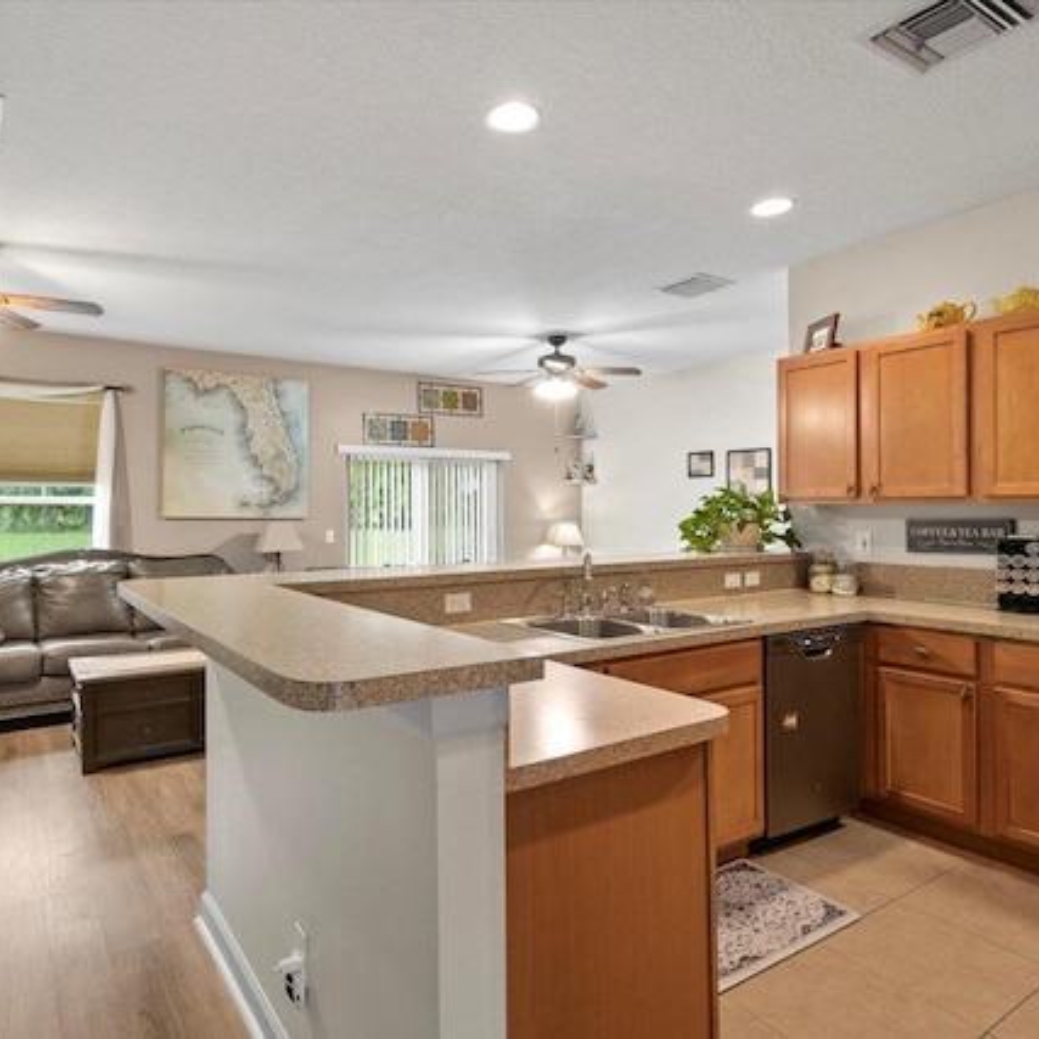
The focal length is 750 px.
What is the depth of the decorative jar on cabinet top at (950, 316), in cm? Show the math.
Edges: (916, 320), (976, 309)
Physical size ≈ 26.1 cm
Size in the image = √((976 − 916)² + (320 − 309)²) = 61 px
Depth = focal length × physical size ÷ size in the image = 750 × 26.1 ÷ 61 = 320.9 cm
